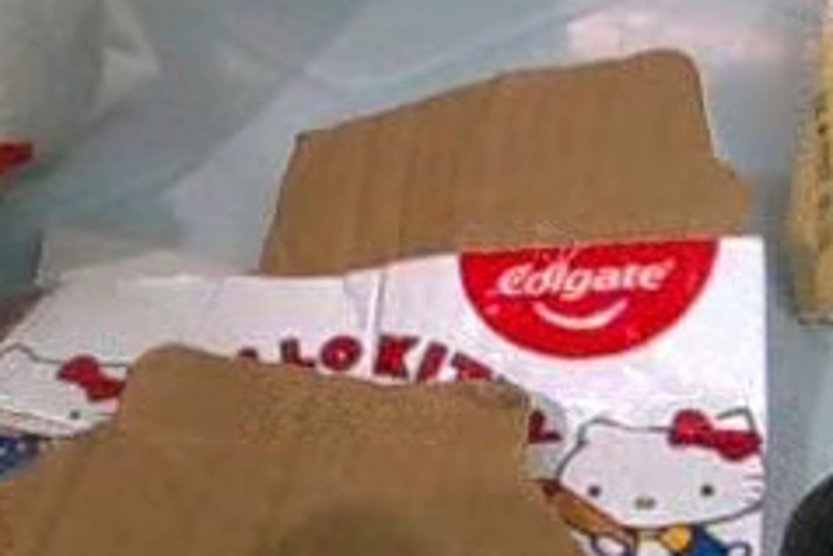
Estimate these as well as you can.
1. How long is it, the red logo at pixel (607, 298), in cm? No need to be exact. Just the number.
3
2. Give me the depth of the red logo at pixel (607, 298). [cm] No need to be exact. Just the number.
19
